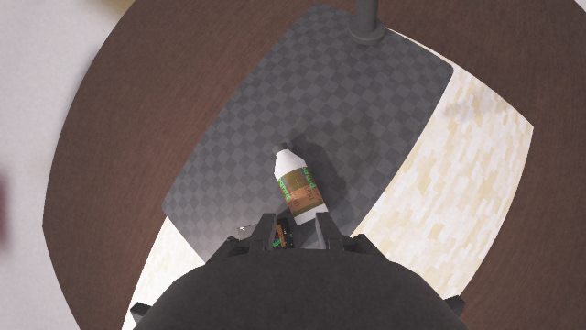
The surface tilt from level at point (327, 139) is 0 deg.
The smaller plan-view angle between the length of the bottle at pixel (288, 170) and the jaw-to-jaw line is 66 deg.
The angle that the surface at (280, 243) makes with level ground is 90 deg.
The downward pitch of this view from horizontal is 72 deg.
